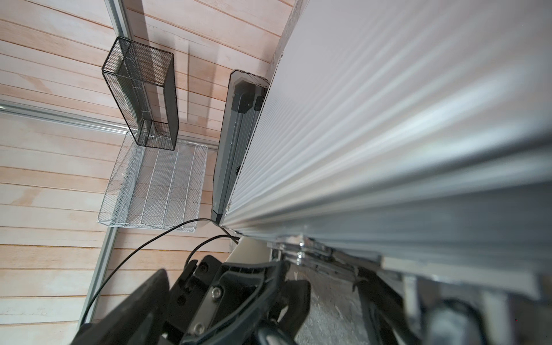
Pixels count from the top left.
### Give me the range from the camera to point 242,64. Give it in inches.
approx. 22.6 in

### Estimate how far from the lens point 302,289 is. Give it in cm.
approx. 10.0 cm

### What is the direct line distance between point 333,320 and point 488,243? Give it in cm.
approx. 20.3 cm

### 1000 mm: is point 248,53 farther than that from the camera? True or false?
false

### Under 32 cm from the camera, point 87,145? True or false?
false

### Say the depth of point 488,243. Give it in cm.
approx. 2.9 cm

